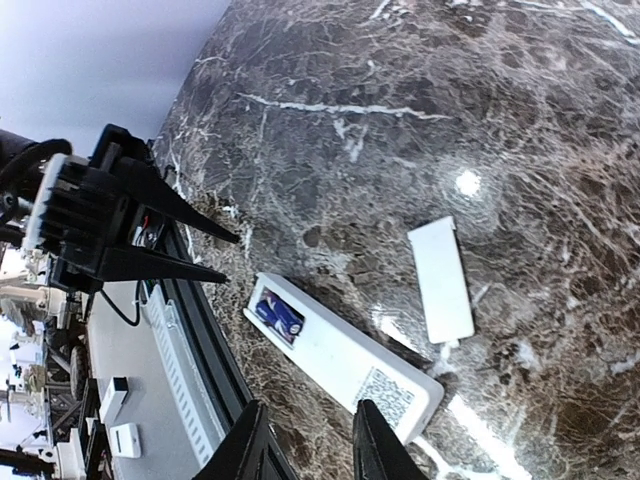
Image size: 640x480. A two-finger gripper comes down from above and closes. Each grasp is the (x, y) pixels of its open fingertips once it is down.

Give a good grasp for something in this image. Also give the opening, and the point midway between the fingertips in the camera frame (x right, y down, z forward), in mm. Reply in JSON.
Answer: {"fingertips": [[313, 384], [350, 301]], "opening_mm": 59, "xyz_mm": [12, 62, 198]}

